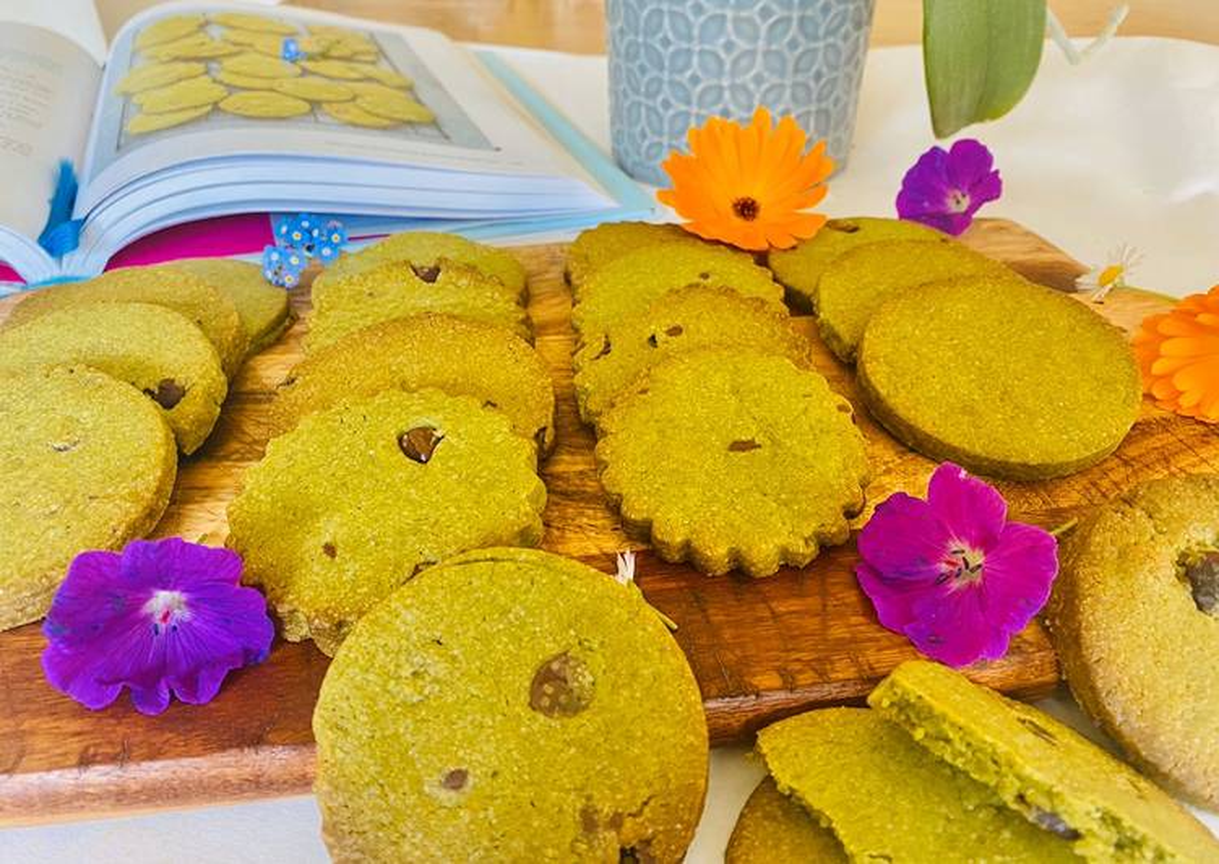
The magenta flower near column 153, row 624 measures 4.1 cm across.
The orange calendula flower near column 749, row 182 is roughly 4.3 cm across.
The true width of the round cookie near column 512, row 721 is 6.9 cm.
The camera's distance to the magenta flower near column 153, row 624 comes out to 28.3 cm.
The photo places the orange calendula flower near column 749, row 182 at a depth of 40.9 cm.
